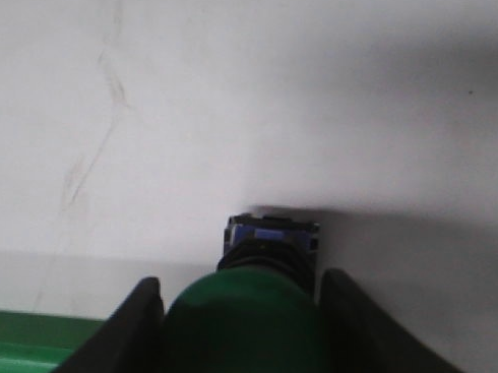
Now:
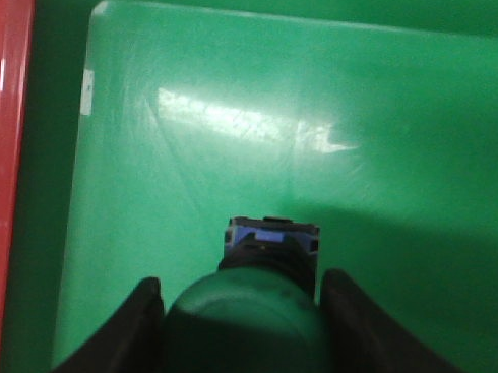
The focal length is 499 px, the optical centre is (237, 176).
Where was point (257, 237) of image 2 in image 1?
moved
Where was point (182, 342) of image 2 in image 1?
moved
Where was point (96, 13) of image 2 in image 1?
out of view
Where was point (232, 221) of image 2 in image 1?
moved
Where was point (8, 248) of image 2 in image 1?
out of view
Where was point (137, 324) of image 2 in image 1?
on the gripper
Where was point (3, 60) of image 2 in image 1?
out of view
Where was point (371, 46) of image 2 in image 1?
out of view
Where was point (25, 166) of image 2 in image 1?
out of view
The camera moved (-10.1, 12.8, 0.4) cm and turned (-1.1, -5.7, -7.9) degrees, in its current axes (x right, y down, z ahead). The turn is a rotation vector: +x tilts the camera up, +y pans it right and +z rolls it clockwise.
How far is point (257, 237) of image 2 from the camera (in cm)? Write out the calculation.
In image 1: it moved, so can't triangulate
Depth by eye ≈ 15.1 cm
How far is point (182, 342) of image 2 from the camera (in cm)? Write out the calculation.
In image 1: it moved, so can't triangulate
Depth by eye ≈ 10.2 cm
